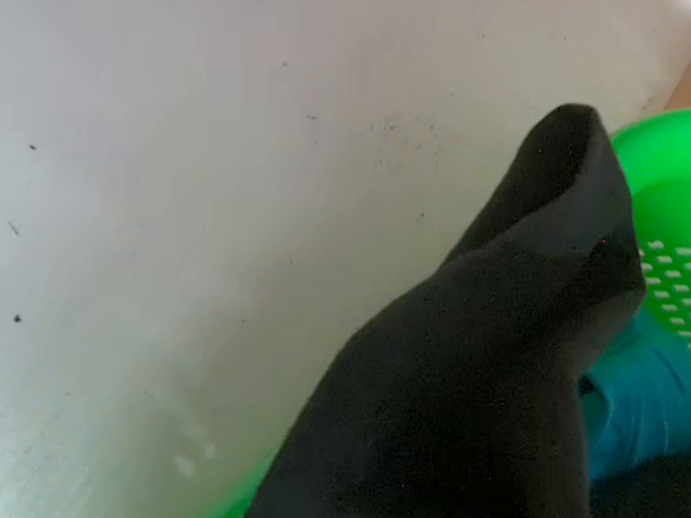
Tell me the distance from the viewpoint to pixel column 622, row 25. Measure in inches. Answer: 10.3 in
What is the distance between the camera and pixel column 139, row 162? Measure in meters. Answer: 0.230 m
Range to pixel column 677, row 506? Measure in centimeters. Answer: 19.9 cm
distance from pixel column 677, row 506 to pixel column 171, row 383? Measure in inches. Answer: 6.2 in
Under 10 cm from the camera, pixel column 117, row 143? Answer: no
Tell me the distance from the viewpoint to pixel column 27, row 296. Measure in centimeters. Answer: 22.8 cm
